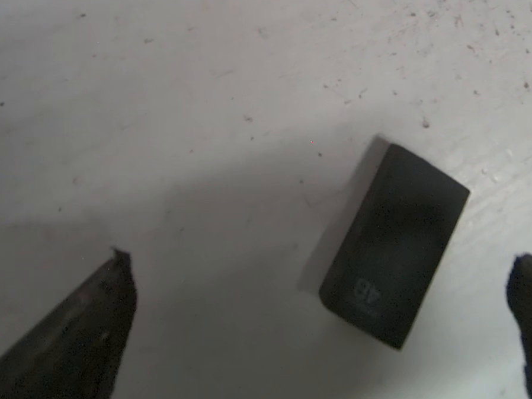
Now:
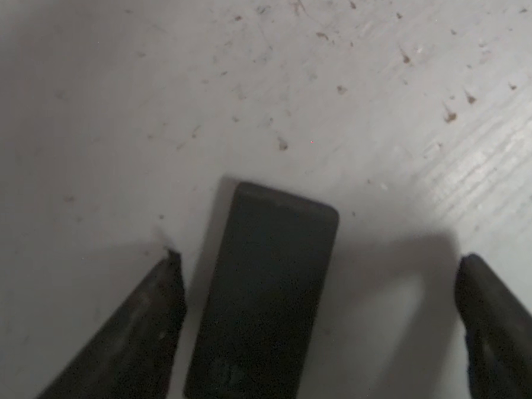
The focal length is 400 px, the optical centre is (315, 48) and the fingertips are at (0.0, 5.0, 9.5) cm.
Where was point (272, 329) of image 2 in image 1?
[404, 266]
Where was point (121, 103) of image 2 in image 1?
[309, 53]
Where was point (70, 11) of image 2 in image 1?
out of view
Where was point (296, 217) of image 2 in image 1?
[437, 184]
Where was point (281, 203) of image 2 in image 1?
[427, 170]
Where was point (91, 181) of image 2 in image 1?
[270, 109]
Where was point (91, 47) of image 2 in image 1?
[295, 0]
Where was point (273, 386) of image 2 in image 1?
[399, 311]
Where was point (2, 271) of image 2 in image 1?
[176, 165]
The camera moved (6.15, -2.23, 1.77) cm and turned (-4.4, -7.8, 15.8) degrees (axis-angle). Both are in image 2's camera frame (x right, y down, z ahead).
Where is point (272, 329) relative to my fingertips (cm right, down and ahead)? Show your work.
In image 1: (404, 266)
Lens distortion: small
With the camera's turn undone = (404, 266) rotated by (4.4, 7.8, -15.8) degrees = (512, 198)
Parallax in x = 512 - 272 = 240 px
Pixels from centre = 512 - 315 = 197 px
Depth = (focal length × move right - pixels from centre × move ahead) / parallax = (400 × 6.15 - 197 × 1.77) / 240 = (2460 - 348.69) / 240 = 2111.31 / 240 = 8.8 cm
Right of the camera ≈ -0.9 cm
Down from the camera ≈ 5.8 cm
Offset = (right, down, depth) - fingertips = (-0.9, 5.8, 8.8) - (0.0, 5.0, 9.5) = (-0.9, 0.8, -0.7) cm
Would closing now pinch that exact spot? yes
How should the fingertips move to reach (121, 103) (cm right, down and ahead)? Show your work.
In image 1: (309, 53)
Lens distortion: small
With the camera's turn undone = (309, 53) rotated by (4.4, 7.8, -15.8) degrees = (360, 16)
Parallax in x = 360 - 121 = 239 px
Pixels from centre = 360 - 315 = 45 px
Depth = (focal length × move right - pixels from centre × move ahead) / parallax = (400 × 6.15 - 45 × 1.77) / 239 = (2460 - 79.65) / 239 = 2380.35 / 239 = 10.0 cm
Right of the camera = (x - centre x) × depth / focal length = (121 - 315) × 10.0 / 400 = -4.8 cm
Down from the camera = (y - centre y) × depth / focal length = (103 - 48) × 10.0 / 400 = 1.4 cm
Offset = (right, down, depth) - fingertips = (-4.8, 1.4, 10.0) - (0.0, 5.0, 9.5) = (-4.8, -3.6, 0.5) cm
Would closing now pinch that exact spot? no
